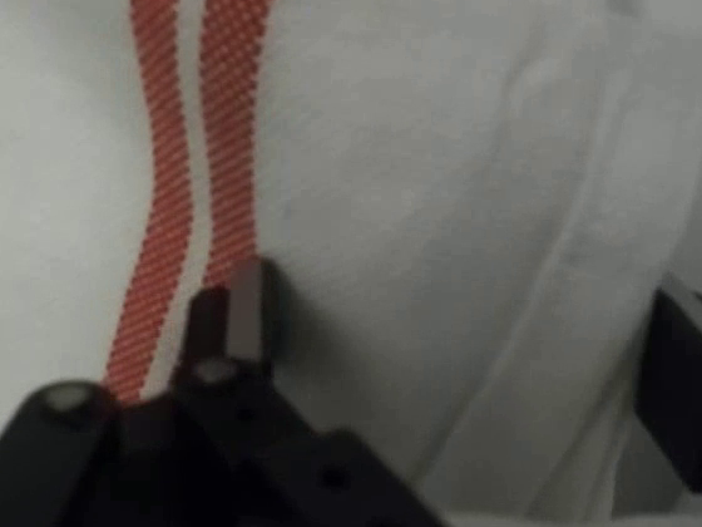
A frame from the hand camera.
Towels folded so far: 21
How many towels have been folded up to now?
So far, 21 towels have been folded.
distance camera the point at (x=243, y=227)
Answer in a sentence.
Its depth is about 168 millimetres.
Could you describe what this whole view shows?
This is a close-up of white cloth with two red woven stripes running down its left side. The right part of the cloth has soft folds and what looks like a hemmed edge. Dark, blurry gripper parts show along the bottom and at the right edge.
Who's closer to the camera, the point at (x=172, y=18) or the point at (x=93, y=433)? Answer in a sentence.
The point at (x=93, y=433) is closest.
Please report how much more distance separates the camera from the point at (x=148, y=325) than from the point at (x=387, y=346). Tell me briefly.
by 25 millimetres
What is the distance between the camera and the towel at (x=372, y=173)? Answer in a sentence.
I'd say 155 millimetres.
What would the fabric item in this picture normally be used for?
Drying dishes or hands
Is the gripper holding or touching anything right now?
A dark gripper finger appears to be touching the white cloth with red stripes, though it isn't clear whether it has a grip on it.
